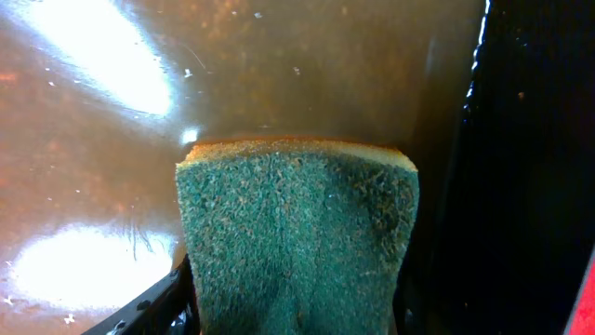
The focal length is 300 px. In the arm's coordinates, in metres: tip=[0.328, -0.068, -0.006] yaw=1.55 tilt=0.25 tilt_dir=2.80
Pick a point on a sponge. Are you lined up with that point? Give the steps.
Sponge: pixel (297, 243)
Going straight down, the gripper lands at: (295, 275)
Error right in the picture ≈ 0.000 m
Error up in the picture ≈ 0.015 m
Picture right, in the arm's axes = (cos(yaw), sin(yaw)) = (cos(1.55), sin(1.55)) = (0.021, 1.000)
Picture up, in the arm's axes = (-sin(yaw), cos(yaw)) = (-1.000, 0.021)
Move = error right · picture right + error up · picture up = 0.000 · (0.021, 1.000) + 0.015 · (-1.000, 0.021) = (-0.015, 0.000) m
Goal = tip + move = (0.328, -0.068) + (-0.015, 0.000) = (0.313, -0.068) m
Distance to move = √((-0.015)² + 0.000²) = 0.015 m
Lined up (within 0.02 m)? 0.015 < 0.02, so yes
